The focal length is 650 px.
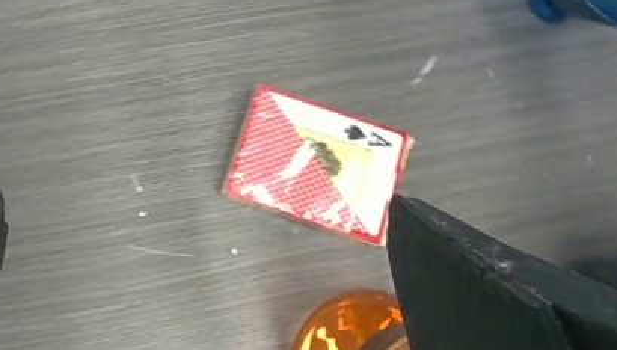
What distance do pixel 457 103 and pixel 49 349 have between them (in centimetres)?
27.6

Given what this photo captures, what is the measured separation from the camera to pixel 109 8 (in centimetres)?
36.9

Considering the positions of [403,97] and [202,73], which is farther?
[403,97]

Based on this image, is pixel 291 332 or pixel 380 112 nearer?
pixel 291 332

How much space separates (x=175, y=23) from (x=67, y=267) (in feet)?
0.507

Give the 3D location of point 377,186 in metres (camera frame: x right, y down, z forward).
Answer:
(0.037, 0.006, 0.372)

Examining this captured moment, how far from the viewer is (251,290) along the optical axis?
369 mm

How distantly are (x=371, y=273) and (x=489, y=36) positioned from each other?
166mm

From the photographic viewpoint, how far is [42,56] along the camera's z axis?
0.357 metres

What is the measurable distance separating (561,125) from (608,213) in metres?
0.058

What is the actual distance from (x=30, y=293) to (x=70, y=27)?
6.03 inches

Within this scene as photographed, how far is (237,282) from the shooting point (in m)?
0.368

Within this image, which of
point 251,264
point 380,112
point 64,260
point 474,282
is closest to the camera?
point 474,282

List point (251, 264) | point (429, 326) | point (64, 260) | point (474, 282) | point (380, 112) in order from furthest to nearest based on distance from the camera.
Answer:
point (380, 112) > point (251, 264) > point (64, 260) > point (429, 326) > point (474, 282)

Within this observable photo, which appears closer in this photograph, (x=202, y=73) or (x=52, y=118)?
(x=52, y=118)

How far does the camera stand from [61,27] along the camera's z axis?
36.1 cm

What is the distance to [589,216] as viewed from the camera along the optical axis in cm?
42.1

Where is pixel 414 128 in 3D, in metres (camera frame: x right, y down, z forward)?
(0.061, -0.028, 0.404)

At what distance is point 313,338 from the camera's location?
35.2 cm

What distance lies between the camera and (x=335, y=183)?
367mm

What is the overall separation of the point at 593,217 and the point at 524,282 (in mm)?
353

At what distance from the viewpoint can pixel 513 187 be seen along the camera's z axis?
413mm

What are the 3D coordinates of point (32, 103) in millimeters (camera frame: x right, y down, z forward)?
(-158, -41, 352)
